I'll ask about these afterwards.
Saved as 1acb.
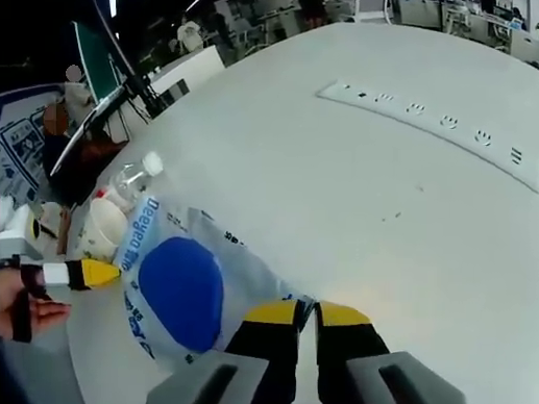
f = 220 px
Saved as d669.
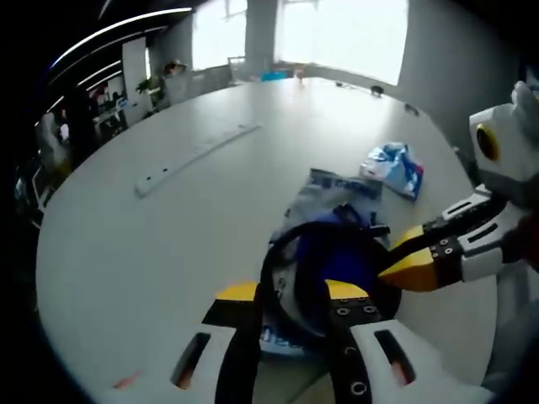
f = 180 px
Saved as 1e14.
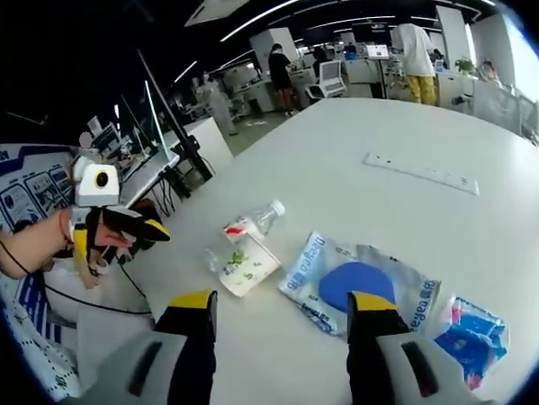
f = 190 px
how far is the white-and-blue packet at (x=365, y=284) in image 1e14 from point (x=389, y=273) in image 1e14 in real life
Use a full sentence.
The direct distance between point (x=389, y=273) in image 1e14 and the white-and-blue packet at (x=365, y=284) in image 1e14 works out to 3.7 cm.

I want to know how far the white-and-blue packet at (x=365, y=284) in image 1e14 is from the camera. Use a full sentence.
Relative to the camera, the white-and-blue packet at (x=365, y=284) in image 1e14 sits at a depth of 21.0 cm.

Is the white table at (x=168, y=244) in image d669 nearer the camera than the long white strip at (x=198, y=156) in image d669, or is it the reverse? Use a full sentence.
Between the white table at (x=168, y=244) in image d669 and the long white strip at (x=198, y=156) in image d669, the one closer to the camera is the white table.

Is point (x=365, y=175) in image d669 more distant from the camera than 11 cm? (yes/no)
yes

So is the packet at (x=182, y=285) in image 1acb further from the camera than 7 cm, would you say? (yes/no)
yes

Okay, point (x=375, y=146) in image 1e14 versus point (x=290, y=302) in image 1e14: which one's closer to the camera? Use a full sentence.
Depth-wise, of point (x=375, y=146) in image 1e14 and point (x=290, y=302) in image 1e14, the nearer is point (x=290, y=302) in image 1e14.

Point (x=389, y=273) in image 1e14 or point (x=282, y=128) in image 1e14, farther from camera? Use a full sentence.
Looking at point (x=389, y=273) in image 1e14 and point (x=282, y=128) in image 1e14, the one further back is point (x=282, y=128) in image 1e14.

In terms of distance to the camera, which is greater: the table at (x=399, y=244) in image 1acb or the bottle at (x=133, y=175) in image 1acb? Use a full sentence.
Comparing the table at (x=399, y=244) in image 1acb with the bottle at (x=133, y=175) in image 1acb, the object at greater depth is the bottle.

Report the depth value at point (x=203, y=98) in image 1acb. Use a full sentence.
Point (x=203, y=98) in image 1acb has a depth from the camera of 45.1 cm.

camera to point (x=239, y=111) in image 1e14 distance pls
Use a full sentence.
From where the picture was taken, point (x=239, y=111) in image 1e14 is about 442.5 cm away.

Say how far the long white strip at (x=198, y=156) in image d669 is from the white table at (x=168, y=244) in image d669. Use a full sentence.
distance from the long white strip at (x=198, y=156) in image d669 to the white table at (x=168, y=244) in image d669 is roughly 17.9 cm

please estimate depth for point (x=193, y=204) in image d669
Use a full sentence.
The distance between the lens and point (x=193, y=204) in image d669 is 20.1 cm.

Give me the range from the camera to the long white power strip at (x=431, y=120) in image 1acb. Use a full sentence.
The distance from the camera to the long white power strip at (x=431, y=120) in image 1acb is 17.4 cm.

